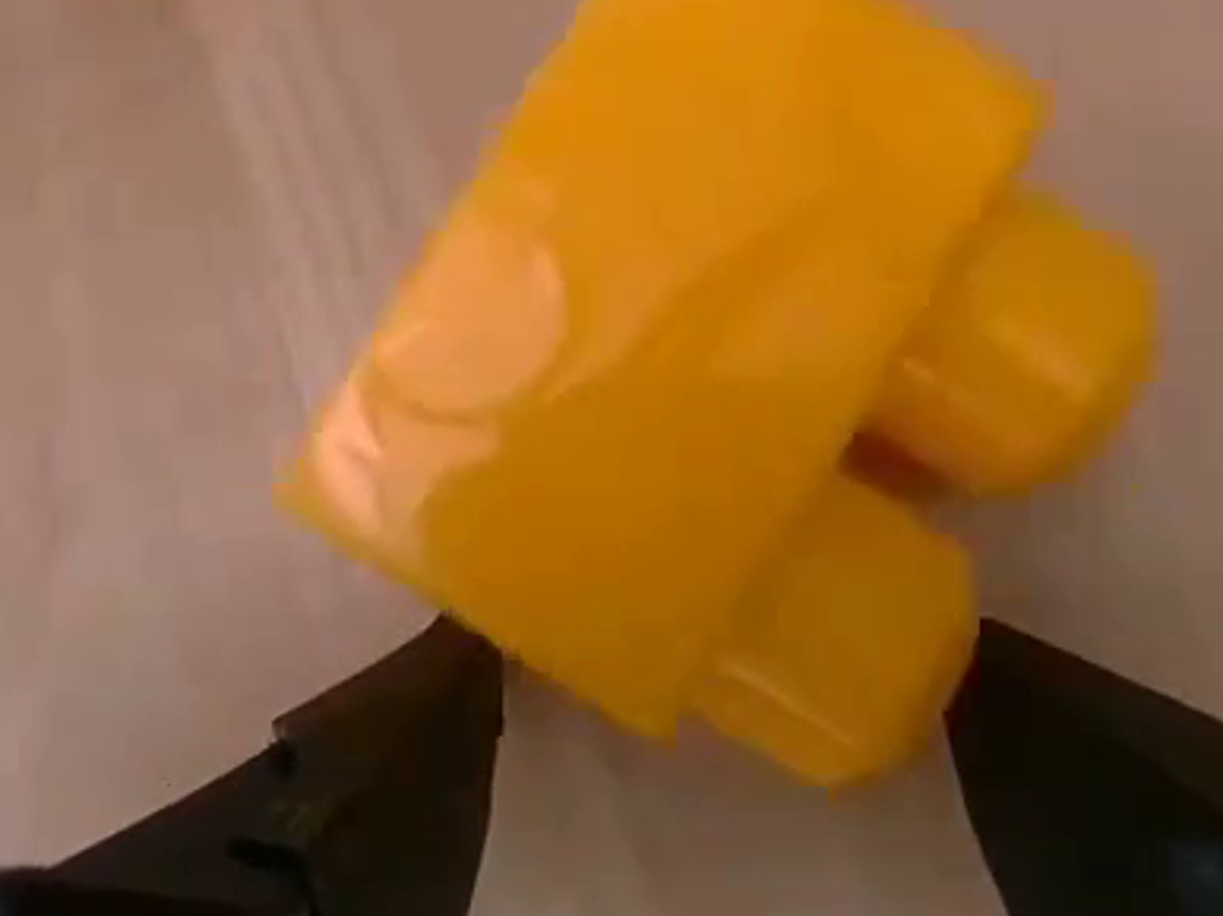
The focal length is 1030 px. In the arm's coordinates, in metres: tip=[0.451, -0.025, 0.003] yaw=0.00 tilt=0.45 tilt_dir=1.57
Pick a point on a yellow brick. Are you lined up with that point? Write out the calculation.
Yellow brick: pixel (658, 402)
Spot straight below the gripper: (728, 684)
Gap right in the image ≈ -0.008 m
Gap up in the image ≈ 0.024 m
Image right, in the arm's axes = (cos(yaw), sin(yaw)) = (cos(0.00), sin(0.00)) = (1.000, 0.000)
Image up, in the arm's axes = (-sin(yaw), cos(yaw)) = (0.000, 1.000)
Move = gap right × image right + gap up × image up = -0.008 × (1.000, 0.000) + 0.024 × (0.000, 1.000) = (-0.008, 0.024) m
Goal = tip + move = (0.451, -0.025) + (-0.008, 0.024) = (0.443, -0.001) m
Length of the move = √((-0.008)² + 0.024²) = 0.025 m
Lined up (within 0.02 m)? 0.025 ≥ 0.02, so no
